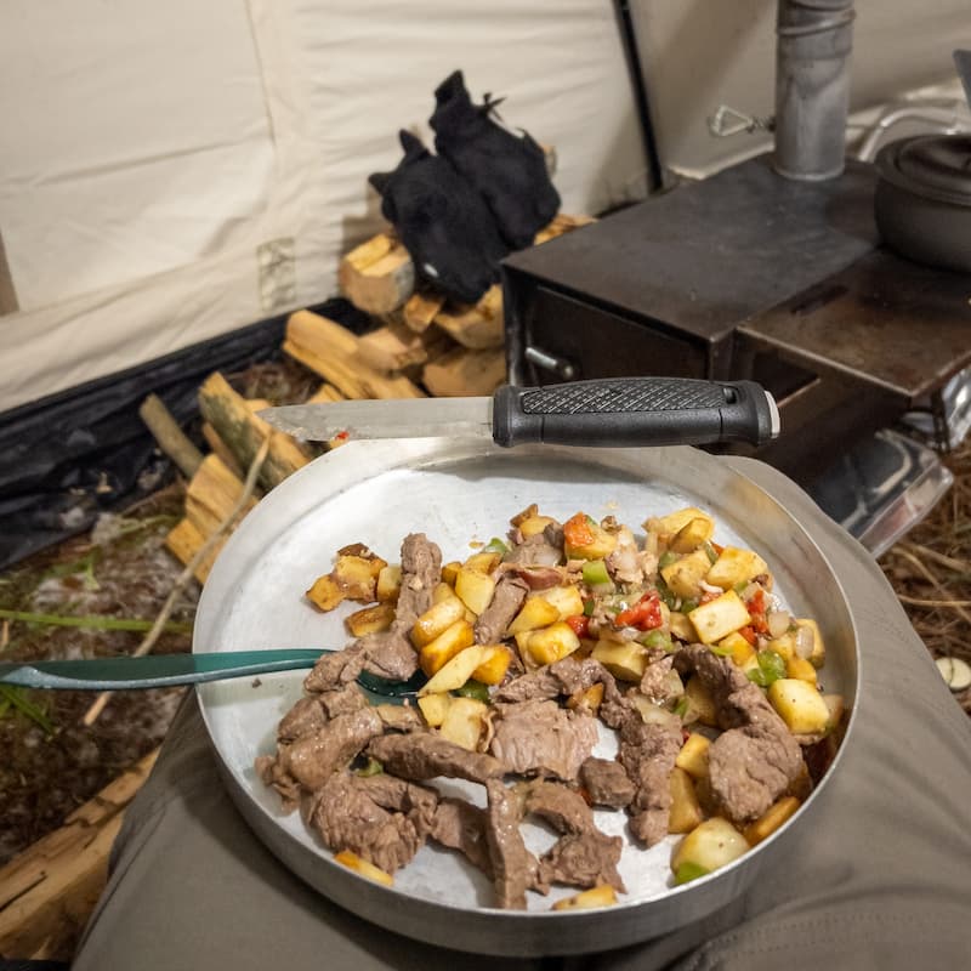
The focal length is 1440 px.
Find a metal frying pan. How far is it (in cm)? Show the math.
Pixel: (453, 521)
Edge pixels: (196, 628), (856, 691)
Size in pixels = √((856 − 196)² + (691 − 628)²) = 663 px
True size ≈ 28.6 cm
Distance from the camera = focal length × true size / size in pixels = 1440 × 28.6 / 663 = 62.1 cm
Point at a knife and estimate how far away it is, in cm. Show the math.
Pixel: (558, 414)
Edge pixels: (263, 418), (777, 410)
Size in pixels = √((777 − 263)² + (418 − 410)²) = 514 px
True size ≈ 21.5 cm
Distance from the camera = focal length × true size / size in pixels = 1440 × 21.5 / 514 = 60.2 cm
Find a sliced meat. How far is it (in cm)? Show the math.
Pixel: (432, 759)
Edge pixels: (368, 748), (505, 770)
Size in pixels = √((505 − 368)² + (770 − 748)²) = 139 px
True size ≈ 5.2 cm
Distance from the camera = focal length × true size / size in pixels = 1440 × 5.2 / 139 = 53.9 cm
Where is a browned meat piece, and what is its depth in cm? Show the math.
Pixel: (744, 742)
Edge pixels: (700, 645), (764, 811)
Size in pixels = √((764 − 700)² + (811 − 645)²) = 178 px
True size ≈ 6.7 cm
Distance from the camera = focal length × true size / size in pixels = 1440 × 6.7 / 178 = 54.2 cm
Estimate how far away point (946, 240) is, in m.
0.857
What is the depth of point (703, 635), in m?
0.580
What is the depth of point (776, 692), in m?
0.559
